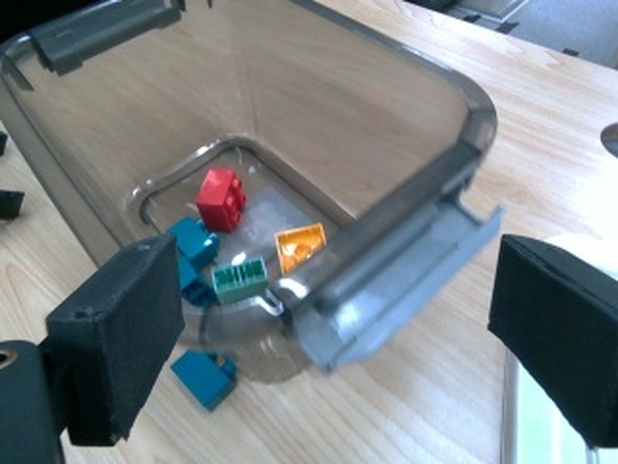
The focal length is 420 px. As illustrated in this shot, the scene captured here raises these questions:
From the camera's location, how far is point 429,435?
21.8 centimetres

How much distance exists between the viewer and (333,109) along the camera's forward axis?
26.7cm

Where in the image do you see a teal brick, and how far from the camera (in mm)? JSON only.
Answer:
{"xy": [194, 240], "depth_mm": 279}

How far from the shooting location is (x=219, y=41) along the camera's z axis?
30.4 cm

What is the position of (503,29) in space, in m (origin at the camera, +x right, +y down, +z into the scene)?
(0.731, -0.761, 1.581)

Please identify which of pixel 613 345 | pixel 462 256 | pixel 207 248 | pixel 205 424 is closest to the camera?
pixel 613 345

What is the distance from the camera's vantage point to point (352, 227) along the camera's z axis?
0.462ft

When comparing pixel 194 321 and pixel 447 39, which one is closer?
pixel 194 321

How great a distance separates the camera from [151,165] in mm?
341

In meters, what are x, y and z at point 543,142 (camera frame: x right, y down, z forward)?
(0.186, -0.071, 0.334)

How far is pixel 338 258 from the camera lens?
13.6 centimetres

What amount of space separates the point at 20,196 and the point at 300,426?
0.269 meters

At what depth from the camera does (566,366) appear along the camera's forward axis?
7.4cm

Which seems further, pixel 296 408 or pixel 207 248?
pixel 207 248

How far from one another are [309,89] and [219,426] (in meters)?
0.209

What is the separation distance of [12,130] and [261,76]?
0.555 ft

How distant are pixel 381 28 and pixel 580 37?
148.8 centimetres

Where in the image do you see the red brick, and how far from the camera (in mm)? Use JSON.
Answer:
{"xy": [219, 200], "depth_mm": 278}

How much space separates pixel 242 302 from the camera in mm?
126
